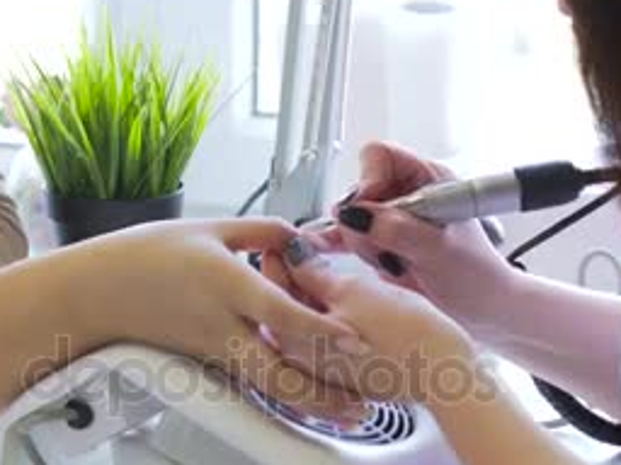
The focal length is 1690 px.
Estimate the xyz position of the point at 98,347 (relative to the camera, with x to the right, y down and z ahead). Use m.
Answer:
(-0.12, 0.06, 0.95)

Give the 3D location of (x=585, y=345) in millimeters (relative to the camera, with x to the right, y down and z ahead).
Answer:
(174, 71, 1075)

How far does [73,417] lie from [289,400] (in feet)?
0.40

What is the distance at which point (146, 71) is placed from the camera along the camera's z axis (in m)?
1.49

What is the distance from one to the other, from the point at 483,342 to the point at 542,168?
14cm

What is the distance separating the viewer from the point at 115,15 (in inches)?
70.9

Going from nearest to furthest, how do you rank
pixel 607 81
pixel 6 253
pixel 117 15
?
pixel 607 81 < pixel 6 253 < pixel 117 15

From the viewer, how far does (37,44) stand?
6.00ft

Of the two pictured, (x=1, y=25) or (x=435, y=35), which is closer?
(x=435, y=35)

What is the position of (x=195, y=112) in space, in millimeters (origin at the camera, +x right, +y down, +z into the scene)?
(-99, -103, 1456)

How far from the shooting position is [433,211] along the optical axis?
104 cm

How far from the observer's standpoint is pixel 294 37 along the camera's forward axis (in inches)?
50.9

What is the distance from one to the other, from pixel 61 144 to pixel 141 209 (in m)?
0.09

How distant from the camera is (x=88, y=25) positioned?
5.94 ft

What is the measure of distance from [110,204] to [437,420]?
0.61 metres

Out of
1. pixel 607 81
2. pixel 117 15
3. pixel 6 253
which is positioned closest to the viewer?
pixel 607 81

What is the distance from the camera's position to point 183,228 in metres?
0.97

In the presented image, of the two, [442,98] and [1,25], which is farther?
[1,25]

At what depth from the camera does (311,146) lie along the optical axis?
1295 millimetres

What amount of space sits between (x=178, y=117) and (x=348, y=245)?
43 centimetres

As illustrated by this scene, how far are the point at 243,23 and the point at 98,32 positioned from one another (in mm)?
156

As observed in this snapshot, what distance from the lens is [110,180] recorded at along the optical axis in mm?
1429
